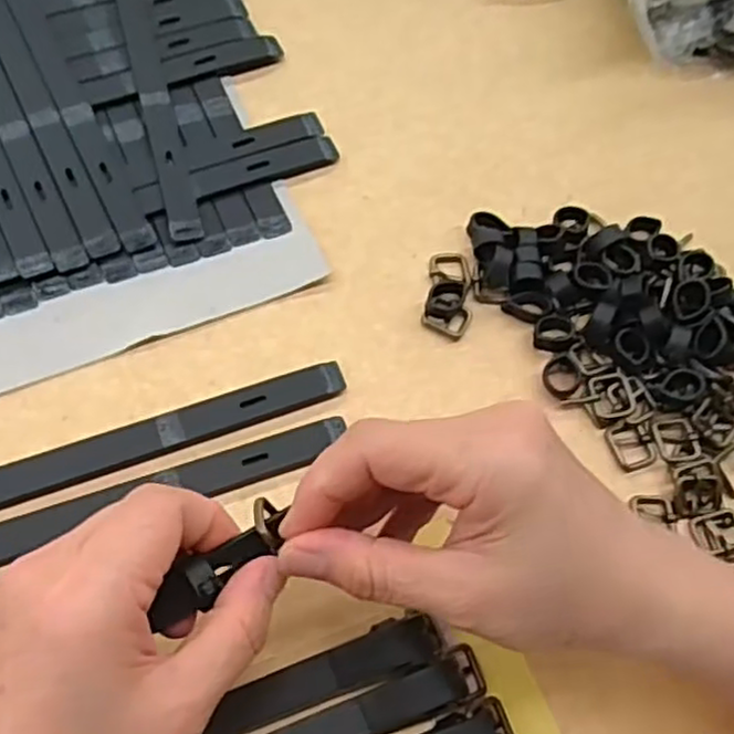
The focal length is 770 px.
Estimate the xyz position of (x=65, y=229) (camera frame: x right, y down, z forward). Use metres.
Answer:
(-0.144, -0.065, 0.366)

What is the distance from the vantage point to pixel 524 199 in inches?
16.71

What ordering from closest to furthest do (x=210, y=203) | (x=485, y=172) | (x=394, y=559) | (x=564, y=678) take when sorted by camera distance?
(x=394, y=559) → (x=564, y=678) → (x=210, y=203) → (x=485, y=172)

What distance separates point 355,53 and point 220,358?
20.8 cm

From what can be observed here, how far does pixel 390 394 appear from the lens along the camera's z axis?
36.3 cm

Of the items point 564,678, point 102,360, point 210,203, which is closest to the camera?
point 564,678

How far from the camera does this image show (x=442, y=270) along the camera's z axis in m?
0.395

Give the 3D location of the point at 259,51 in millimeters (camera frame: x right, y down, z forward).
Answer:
(-60, -174, 439)

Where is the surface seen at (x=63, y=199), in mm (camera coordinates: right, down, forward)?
(-147, -81, 373)

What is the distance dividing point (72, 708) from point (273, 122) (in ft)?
1.023

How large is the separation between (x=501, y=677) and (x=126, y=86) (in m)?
0.344

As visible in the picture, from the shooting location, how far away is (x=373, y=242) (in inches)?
15.69

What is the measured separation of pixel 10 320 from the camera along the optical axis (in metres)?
0.352

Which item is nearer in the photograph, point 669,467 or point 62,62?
point 669,467

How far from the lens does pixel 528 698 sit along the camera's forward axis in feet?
1.013

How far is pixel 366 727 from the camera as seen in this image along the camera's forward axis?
28.9 cm

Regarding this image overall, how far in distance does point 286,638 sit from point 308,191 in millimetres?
224

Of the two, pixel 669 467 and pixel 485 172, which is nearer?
pixel 669 467

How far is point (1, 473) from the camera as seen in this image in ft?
1.060

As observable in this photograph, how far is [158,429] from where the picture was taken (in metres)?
0.334

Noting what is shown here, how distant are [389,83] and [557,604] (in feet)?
1.040

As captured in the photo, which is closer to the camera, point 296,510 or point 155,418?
point 296,510

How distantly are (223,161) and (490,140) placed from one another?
147mm
